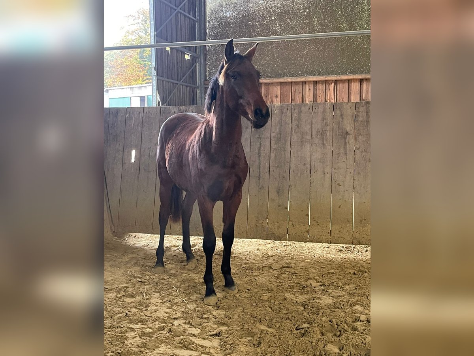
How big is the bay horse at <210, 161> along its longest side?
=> 6.8 feet
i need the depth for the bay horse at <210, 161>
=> 12.5 feet
